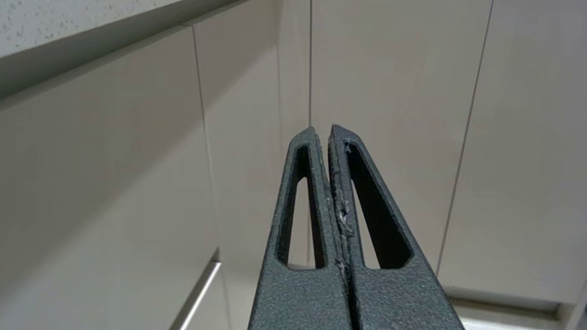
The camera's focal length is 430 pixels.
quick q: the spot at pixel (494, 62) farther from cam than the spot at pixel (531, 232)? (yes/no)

No

